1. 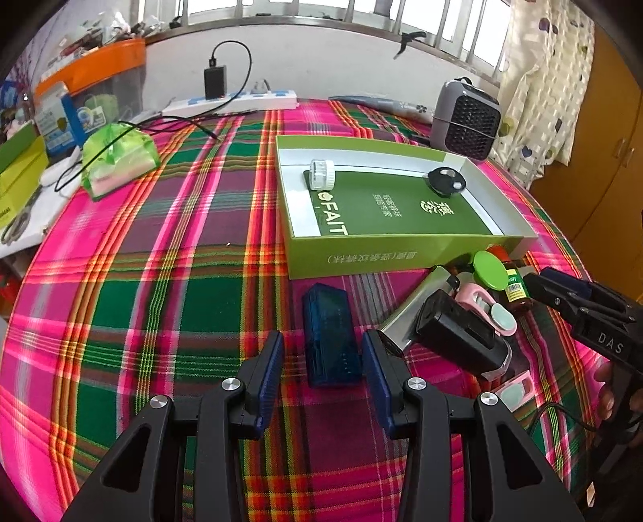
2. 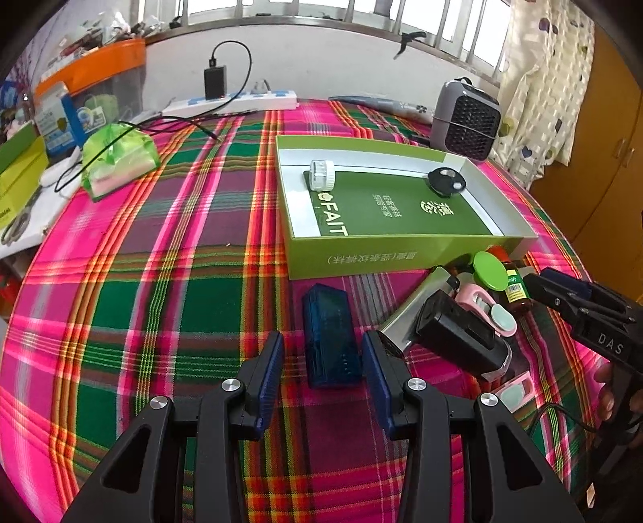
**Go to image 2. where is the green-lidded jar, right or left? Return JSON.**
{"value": "right"}

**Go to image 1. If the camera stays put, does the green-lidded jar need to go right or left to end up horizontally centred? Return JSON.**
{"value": "left"}

